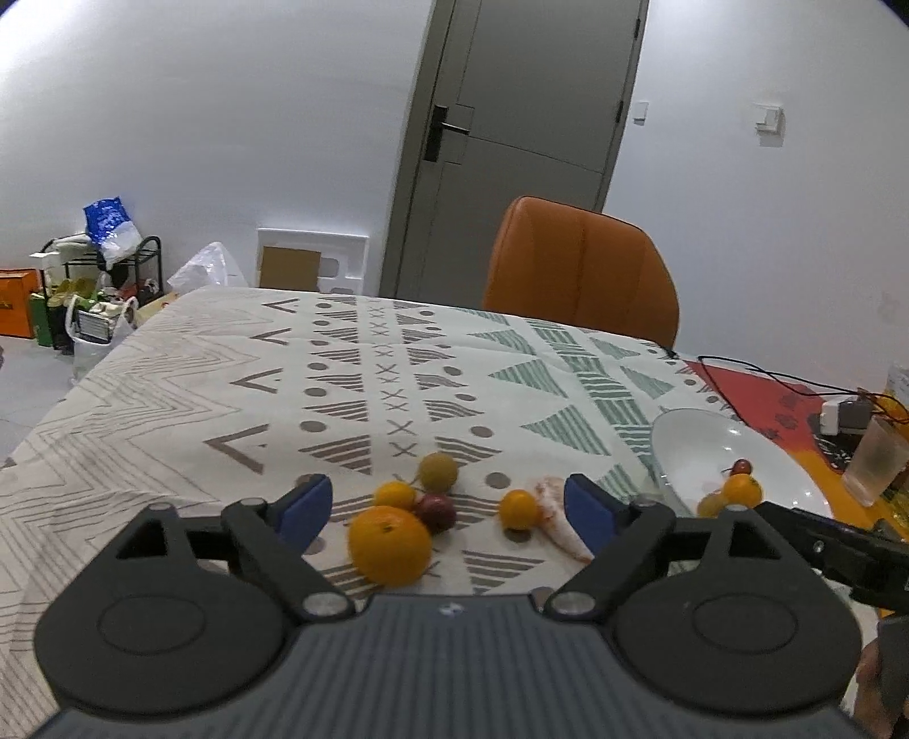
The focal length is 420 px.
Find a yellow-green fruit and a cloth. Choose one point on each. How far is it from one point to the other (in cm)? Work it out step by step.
Yellow-green fruit: pixel (437, 470), depth: about 26.0 cm
Cloth: pixel (238, 393), depth: about 30.3 cm
Offset in the image plane: about 16.5 cm
Depth offset = 30.3 - 26.0 = 4.3 cm
Total distance = sqrt(offset in the image plane^2 + depth offset^2) = sqrt(16.5^2 + 4.3^2) = 17.1 cm
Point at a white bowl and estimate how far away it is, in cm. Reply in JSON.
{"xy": [696, 445], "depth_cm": 34.3}
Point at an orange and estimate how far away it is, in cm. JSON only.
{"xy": [390, 545], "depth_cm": 18.8}
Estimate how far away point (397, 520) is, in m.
0.20
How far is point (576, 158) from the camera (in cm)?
155.5
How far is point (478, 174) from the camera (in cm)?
154.9
